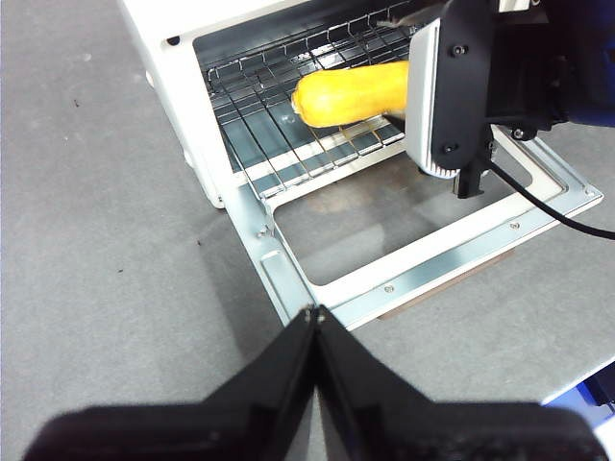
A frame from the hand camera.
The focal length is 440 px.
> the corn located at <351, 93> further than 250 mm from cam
Yep
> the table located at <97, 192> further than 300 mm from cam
Yep
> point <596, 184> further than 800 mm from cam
Nope
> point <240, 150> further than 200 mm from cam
Yep
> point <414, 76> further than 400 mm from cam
Nope
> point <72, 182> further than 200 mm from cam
Yep
